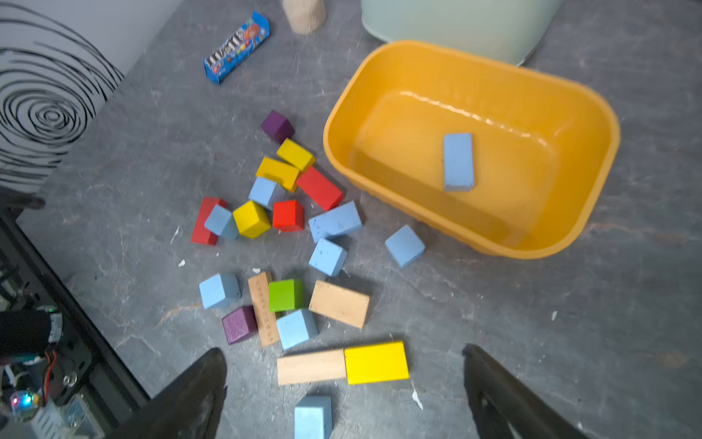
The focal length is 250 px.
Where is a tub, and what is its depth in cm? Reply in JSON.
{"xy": [399, 113], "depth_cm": 32.0}
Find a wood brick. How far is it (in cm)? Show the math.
Pixel: (310, 366)
Opposite edges: (277, 371), (345, 363)
Span in the image = √((345 − 277)² + (371 − 363)²) = 68 px
True span ≈ 7.4 cm
Depth = focal length × true span / span in the image = 250 × 7.4 / 68 = 27.2 cm
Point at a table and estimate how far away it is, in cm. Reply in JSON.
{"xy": [531, 323], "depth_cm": 23.5}
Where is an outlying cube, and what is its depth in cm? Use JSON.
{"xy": [312, 415], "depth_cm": 23.0}
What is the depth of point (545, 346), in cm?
22.8
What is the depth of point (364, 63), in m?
0.278
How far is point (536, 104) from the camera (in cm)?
24.7
